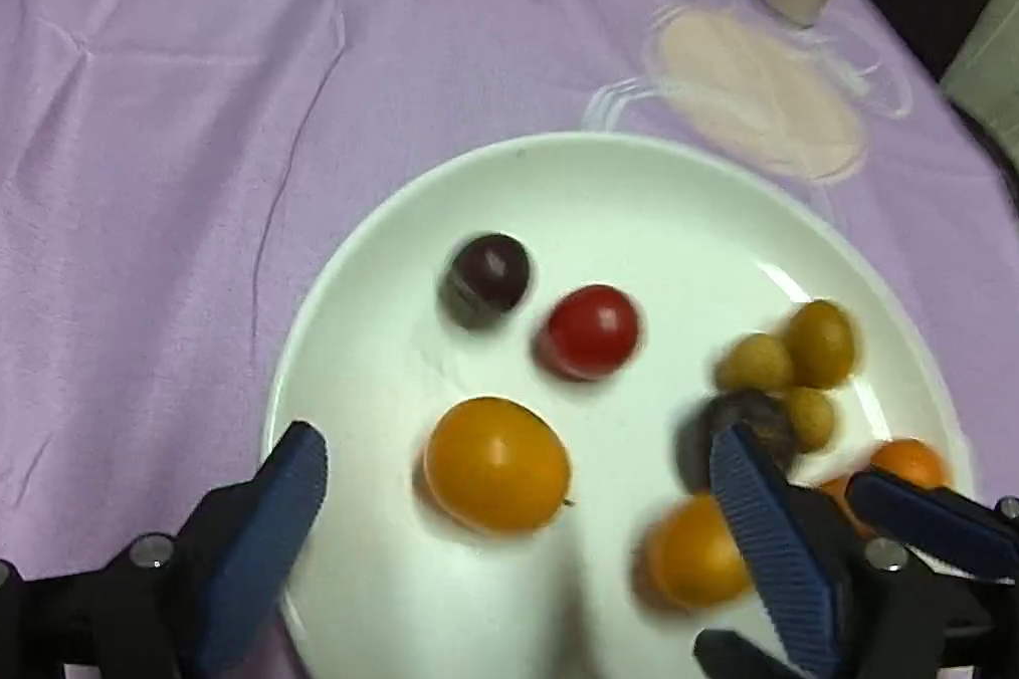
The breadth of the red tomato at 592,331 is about 0.029 metres.
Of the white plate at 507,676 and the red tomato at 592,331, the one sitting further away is the red tomato.
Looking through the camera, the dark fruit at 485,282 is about 0.185 metres away.
